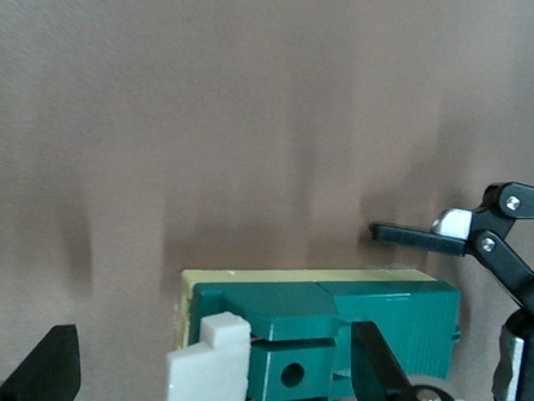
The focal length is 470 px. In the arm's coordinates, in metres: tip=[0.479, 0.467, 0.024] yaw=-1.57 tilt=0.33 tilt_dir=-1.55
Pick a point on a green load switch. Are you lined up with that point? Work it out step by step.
Green load switch: at (299, 313)
Where the gripper would land: (215, 330)
Offset right in the picture ≈ 0.027 m
Offset up in the picture ≈ 0.008 m
Picture right, in the arm's axes = (cos(yaw), sin(yaw)) = (cos(-1.57), sin(-1.57)) = (0.001, -1.000)
Picture up, in the arm's axes = (-sin(yaw), cos(yaw)) = (1.000, 0.001)
Move = offset right * picture right + offset up * picture up = 0.027 * (0.001, -1.000) + 0.008 * (1.000, 0.001) = (0.008, -0.027) m
Target = tip + move = (0.479, 0.467) + (0.008, -0.027) = (0.487, 0.440) m
Distance to move = sqrt(0.008^2 + (-0.027)^2) = 0.028 m
Lined up (within 0.02 m)? 0.028 >= 0.02, so no
